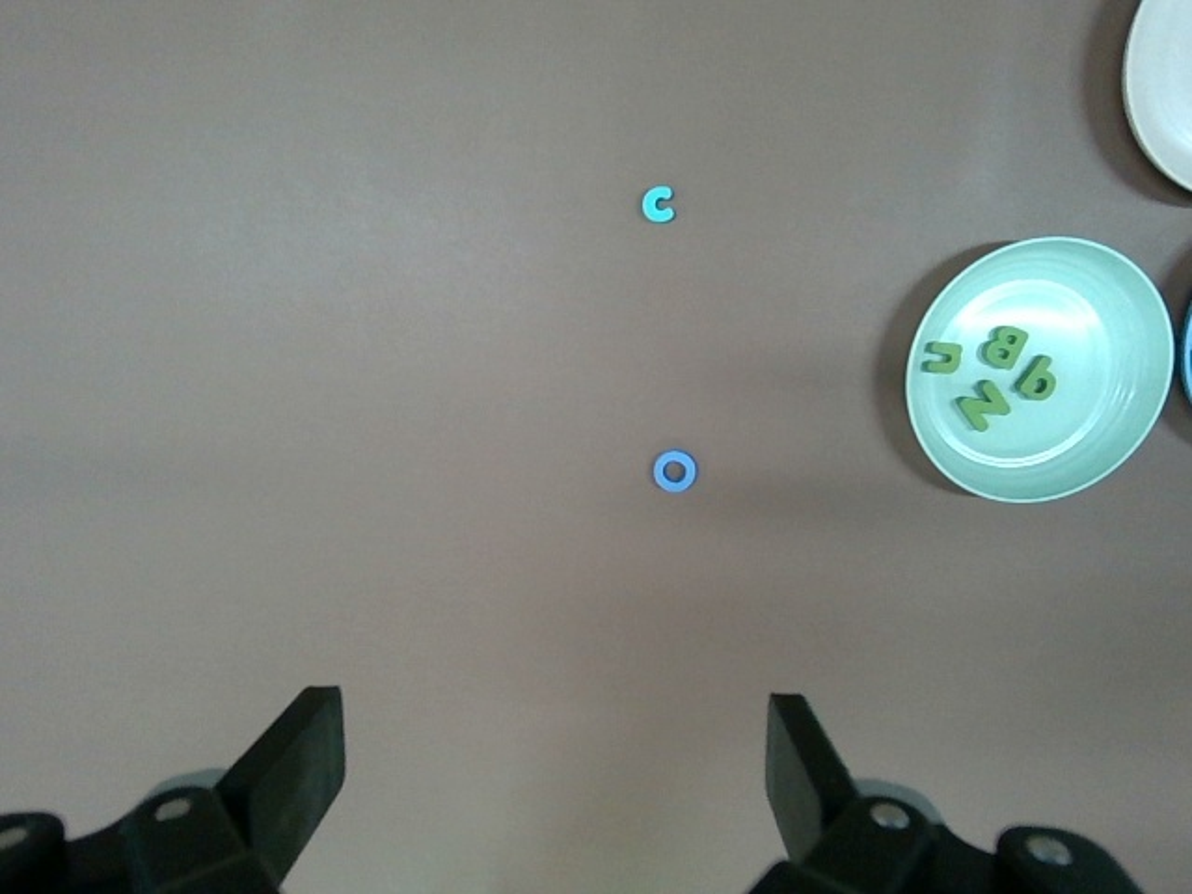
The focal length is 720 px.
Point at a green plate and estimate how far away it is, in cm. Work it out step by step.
Location: (1045, 349)
Endpoints: (940, 469), (1139, 270)
Apparent span = √((1139 - 940)² + (469 - 270)²) = 281 px
Real span ≈ 19.9 cm
Distance = focal length · real span / apparent span = 720 · 19.9 / 281 = 51.0 cm
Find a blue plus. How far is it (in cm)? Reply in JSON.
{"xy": [660, 194], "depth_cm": 52.9}
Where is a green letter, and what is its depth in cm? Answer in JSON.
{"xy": [991, 405], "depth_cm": 55.3}
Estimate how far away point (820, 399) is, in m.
0.56
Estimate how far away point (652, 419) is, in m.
0.57
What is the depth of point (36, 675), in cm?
61.6
